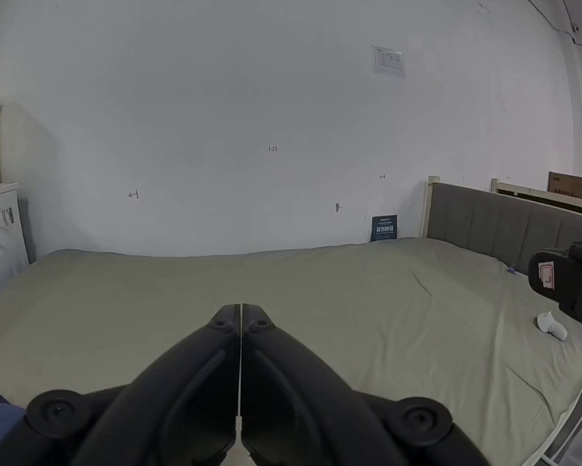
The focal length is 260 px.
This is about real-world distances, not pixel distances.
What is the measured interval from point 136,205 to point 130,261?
10.65 inches

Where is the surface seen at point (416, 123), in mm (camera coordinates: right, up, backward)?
(749, 596, -1329)

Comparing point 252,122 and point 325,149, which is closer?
point 252,122

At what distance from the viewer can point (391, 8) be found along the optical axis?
1.09 metres

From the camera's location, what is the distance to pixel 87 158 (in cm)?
90.2

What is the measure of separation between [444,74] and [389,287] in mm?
1398

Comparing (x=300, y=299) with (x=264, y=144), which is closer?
(x=300, y=299)

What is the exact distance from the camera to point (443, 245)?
1238 millimetres

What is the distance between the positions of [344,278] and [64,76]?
4.999ft

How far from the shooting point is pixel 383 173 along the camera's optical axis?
4.404 feet

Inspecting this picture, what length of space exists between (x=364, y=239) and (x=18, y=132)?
1.93 metres

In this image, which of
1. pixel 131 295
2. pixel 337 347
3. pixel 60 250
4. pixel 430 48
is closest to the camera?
pixel 337 347

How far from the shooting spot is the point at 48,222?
91.3cm

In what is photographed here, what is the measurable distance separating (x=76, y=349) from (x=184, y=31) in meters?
1.27

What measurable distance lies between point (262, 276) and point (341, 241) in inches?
22.70

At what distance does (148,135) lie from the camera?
37.97 inches

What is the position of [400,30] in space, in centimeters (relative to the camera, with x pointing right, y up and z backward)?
(70.1, 112.4, -114.9)

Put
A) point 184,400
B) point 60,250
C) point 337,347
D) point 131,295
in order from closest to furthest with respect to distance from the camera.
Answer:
point 184,400, point 337,347, point 131,295, point 60,250

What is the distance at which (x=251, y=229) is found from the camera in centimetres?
121.0

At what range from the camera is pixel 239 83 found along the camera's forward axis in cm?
101.5

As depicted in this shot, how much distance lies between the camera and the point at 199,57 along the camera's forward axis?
927 millimetres

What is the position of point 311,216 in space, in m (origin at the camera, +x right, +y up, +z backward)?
(0.099, 0.078, -1.281)

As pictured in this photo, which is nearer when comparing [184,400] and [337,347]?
[184,400]
